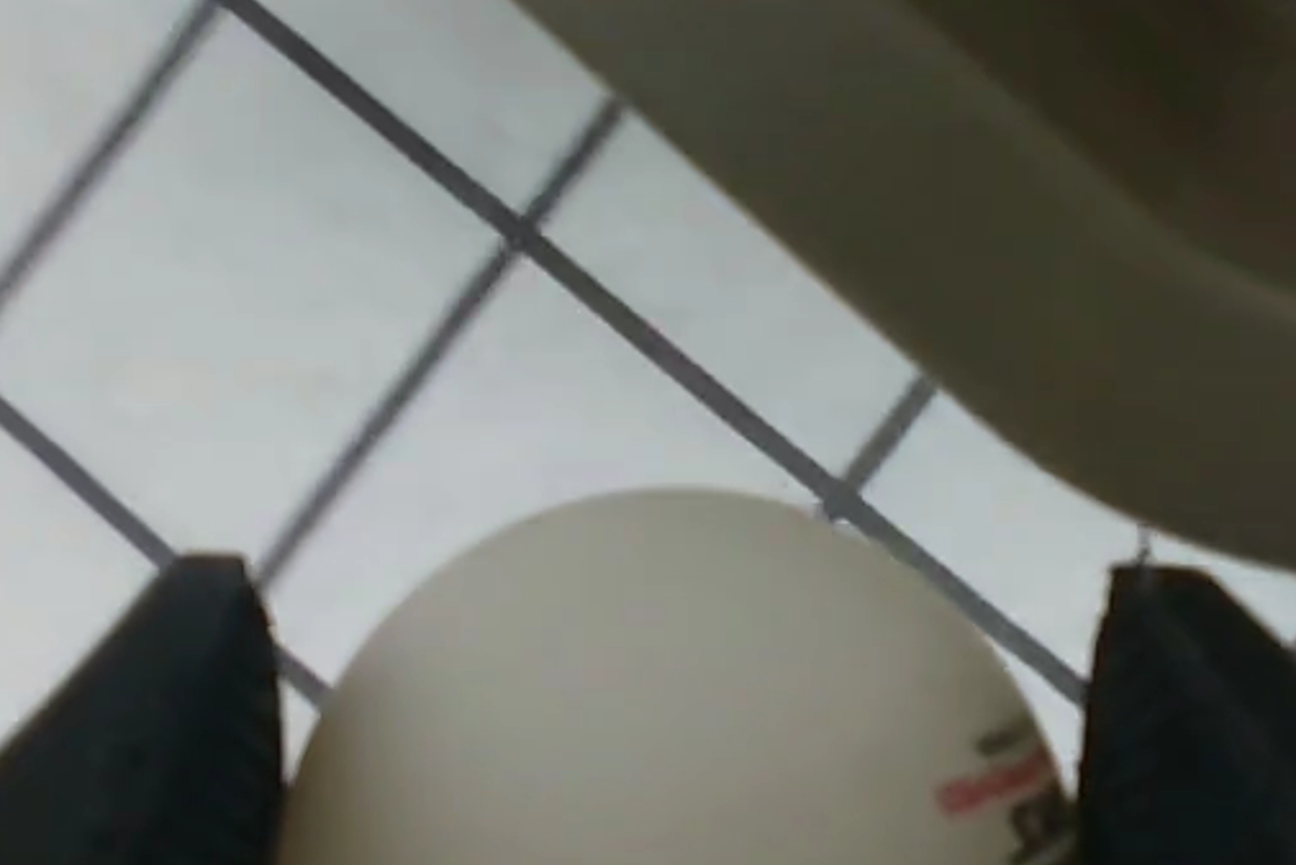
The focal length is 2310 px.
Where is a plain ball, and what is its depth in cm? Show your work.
Position in the image: (686, 830)
Edge pixels: (296, 775), (1056, 775)
Size in the image = 1056 - 296 = 760 px
Physical size ~ 3.7 cm
Distance = focal length * physical size / size in the image = 2310 * 3.7 / 760 = 11.2 cm
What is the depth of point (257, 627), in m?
0.109
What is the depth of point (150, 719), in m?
0.098
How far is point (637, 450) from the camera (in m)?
0.217
